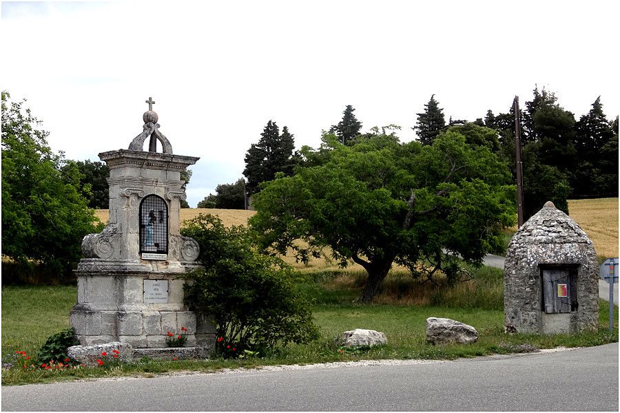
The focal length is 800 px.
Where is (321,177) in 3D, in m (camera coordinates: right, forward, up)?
(0.54, 37.94, 1.38)

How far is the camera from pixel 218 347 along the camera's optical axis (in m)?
16.3

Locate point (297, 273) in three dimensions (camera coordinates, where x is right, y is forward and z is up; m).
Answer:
(-0.28, 17.77, -1.48)

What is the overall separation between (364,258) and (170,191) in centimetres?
3682

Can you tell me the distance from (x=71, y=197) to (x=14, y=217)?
14.0 feet

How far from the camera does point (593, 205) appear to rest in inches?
2894

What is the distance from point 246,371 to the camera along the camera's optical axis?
1361 cm

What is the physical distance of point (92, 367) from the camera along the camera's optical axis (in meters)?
13.6

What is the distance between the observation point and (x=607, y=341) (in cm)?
1933

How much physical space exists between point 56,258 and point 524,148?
1819 inches

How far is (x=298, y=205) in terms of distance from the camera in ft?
126

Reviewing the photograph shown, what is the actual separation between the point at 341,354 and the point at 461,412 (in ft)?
21.7

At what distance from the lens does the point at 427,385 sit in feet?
37.2

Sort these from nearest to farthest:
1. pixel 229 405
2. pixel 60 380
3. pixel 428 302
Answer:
pixel 229 405
pixel 60 380
pixel 428 302

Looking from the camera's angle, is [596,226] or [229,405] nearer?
[229,405]

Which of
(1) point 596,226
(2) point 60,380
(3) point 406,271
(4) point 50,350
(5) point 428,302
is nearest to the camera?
(2) point 60,380

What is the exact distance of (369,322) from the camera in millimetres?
28469

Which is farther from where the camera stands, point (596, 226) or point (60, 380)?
point (596, 226)

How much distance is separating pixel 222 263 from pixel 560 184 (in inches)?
1853

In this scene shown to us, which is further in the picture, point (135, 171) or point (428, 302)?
point (428, 302)

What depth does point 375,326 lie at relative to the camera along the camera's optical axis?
2659cm

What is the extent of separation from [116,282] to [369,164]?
81.4 ft

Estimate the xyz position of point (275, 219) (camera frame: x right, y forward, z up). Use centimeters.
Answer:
(-163, 3831, -61)
